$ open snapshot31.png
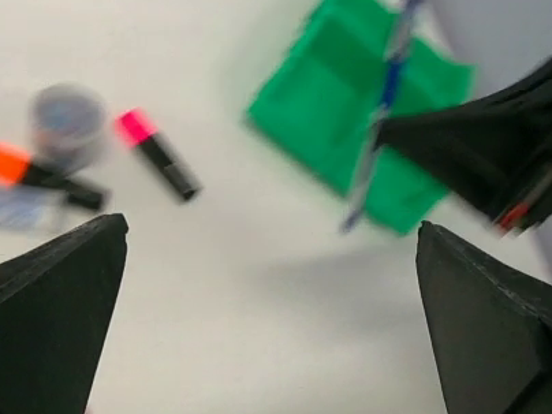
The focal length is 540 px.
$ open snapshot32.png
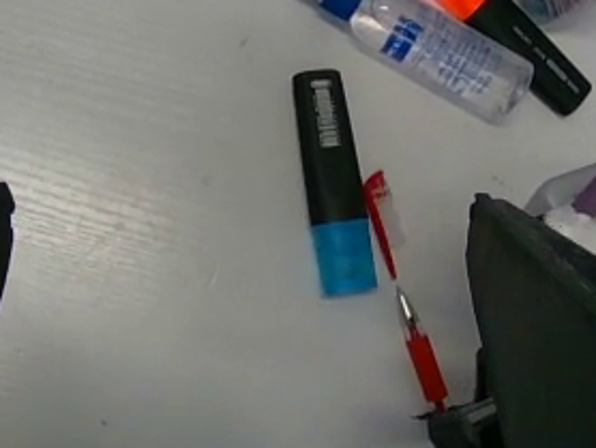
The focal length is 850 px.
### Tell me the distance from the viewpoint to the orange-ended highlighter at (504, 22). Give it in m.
0.416 m

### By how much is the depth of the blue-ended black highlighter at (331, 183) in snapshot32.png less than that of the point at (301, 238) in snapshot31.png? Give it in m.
0.204 m

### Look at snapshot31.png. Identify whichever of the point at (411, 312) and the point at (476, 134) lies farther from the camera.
The point at (411, 312)

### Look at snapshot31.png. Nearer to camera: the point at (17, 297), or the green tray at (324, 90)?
The point at (17, 297)

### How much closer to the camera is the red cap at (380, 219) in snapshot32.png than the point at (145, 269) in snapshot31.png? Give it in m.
0.084 m

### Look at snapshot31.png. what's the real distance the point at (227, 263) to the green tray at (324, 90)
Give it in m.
0.283 m

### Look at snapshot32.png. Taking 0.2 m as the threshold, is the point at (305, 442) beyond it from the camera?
Yes

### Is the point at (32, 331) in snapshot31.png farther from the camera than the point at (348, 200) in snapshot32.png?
No

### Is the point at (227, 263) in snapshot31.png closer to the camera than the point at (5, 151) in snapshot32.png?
No

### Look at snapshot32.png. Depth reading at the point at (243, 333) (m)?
0.386 m

